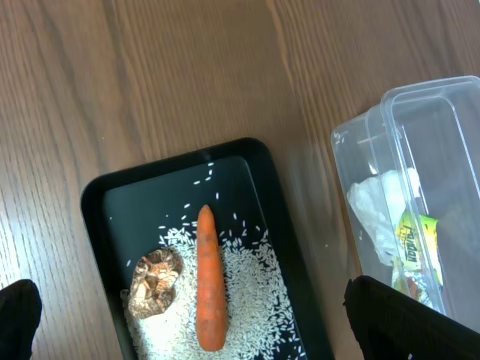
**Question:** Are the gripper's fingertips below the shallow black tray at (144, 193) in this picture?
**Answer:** yes

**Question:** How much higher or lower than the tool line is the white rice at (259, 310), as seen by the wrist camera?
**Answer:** down 19.9 centimeters

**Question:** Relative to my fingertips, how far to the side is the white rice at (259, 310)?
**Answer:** right 6.9 centimeters

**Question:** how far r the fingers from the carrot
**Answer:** 22.6 centimeters

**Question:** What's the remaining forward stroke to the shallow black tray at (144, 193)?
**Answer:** 21.7 centimeters

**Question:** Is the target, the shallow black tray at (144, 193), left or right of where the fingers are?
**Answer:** left

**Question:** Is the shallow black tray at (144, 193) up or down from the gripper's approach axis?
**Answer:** down

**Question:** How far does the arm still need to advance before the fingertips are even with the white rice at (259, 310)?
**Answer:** 17.4 centimeters

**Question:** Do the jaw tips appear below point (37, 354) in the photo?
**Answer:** no

